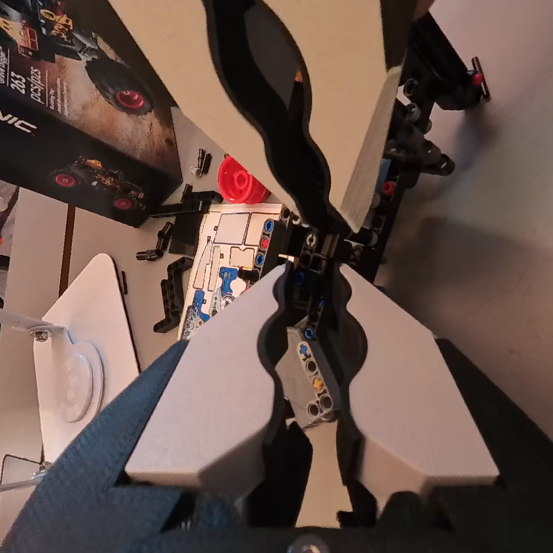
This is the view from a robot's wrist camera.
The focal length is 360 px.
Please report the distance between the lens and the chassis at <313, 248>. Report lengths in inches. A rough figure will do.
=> about 6in
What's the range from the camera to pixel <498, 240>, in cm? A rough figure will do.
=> about 16cm
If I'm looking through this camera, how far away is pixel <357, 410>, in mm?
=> about 71mm
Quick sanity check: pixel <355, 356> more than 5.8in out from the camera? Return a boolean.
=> false
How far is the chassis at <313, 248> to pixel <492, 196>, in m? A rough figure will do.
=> about 0.09m
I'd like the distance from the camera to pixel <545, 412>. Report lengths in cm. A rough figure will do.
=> about 13cm
